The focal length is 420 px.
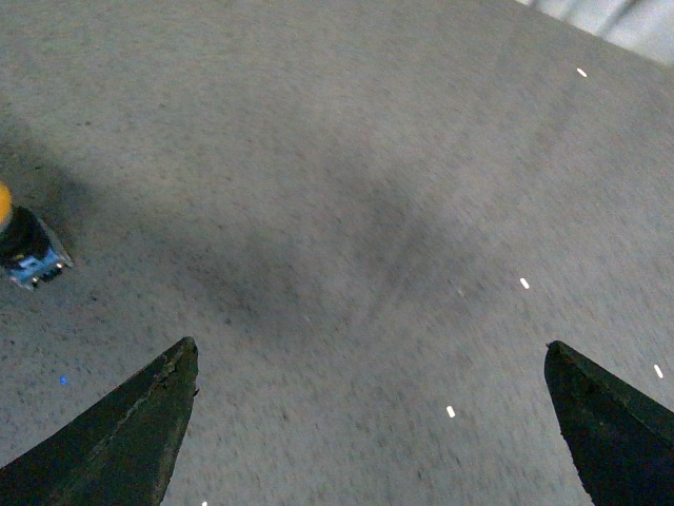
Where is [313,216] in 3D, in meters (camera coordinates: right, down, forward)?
(-0.017, -0.030, 0.302)

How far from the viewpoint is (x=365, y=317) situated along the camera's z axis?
0.274 m

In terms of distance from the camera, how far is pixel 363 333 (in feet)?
0.884

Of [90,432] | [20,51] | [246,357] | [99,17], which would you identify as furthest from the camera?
[99,17]

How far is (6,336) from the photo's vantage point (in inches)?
9.76

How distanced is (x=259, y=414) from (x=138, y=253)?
0.133 m

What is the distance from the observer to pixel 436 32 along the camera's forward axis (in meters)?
0.398

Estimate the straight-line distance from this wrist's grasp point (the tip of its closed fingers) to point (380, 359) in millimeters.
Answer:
169

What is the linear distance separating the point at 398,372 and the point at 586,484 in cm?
17.7

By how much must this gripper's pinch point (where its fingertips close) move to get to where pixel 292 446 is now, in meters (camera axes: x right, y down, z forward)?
(-0.034, 0.085, 0.138)

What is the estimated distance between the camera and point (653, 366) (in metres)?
0.279

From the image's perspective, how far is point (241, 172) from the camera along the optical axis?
312mm

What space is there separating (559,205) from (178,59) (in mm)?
335

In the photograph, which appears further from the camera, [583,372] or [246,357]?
[246,357]

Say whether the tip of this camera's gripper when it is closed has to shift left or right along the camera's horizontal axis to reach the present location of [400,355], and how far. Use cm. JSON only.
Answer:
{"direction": "right", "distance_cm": 3.2}

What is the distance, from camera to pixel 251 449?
0.774ft

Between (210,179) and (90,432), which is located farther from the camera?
(210,179)

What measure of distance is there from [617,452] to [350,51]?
37.5cm

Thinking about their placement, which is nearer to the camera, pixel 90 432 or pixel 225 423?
pixel 90 432

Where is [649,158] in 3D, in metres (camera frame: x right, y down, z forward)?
(0.269, -0.086, 0.358)

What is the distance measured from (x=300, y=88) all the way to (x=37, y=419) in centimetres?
29.6

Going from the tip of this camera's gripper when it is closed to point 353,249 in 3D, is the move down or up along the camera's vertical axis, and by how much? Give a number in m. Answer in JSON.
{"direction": "up", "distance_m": 0.029}

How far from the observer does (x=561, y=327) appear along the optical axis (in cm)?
28.5

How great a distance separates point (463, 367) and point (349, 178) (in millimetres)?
157

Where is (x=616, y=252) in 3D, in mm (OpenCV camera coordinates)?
(211, -4, 315)

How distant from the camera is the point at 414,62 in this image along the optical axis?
37.8 centimetres

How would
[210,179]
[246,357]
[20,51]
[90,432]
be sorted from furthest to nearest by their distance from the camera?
[20,51]
[210,179]
[246,357]
[90,432]
